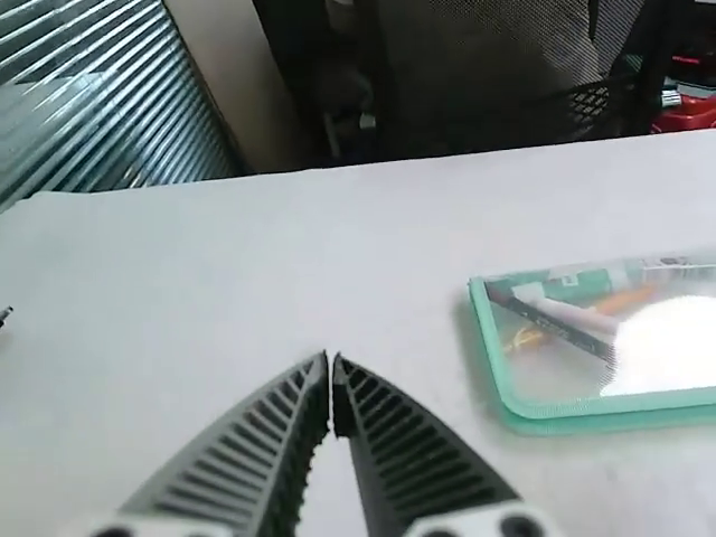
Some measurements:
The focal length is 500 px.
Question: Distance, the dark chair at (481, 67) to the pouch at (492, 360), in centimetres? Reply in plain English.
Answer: They're about 57.6 centimetres apart.

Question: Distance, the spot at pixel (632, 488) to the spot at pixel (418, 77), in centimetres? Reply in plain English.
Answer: They're about 65.5 centimetres apart.

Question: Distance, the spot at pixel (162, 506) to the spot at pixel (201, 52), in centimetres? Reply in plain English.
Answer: They're about 110.7 centimetres apart.

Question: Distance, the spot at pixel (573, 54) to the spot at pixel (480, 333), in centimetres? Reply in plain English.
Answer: They're about 59.8 centimetres apart.

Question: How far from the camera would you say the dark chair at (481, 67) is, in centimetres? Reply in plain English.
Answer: Roughly 76.3 centimetres.

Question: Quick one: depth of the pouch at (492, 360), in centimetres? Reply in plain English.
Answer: Looks like 32.6 centimetres.

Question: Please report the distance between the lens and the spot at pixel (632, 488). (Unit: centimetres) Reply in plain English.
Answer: 27.3 centimetres from the camera.

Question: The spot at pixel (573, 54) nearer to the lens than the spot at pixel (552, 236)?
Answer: nope

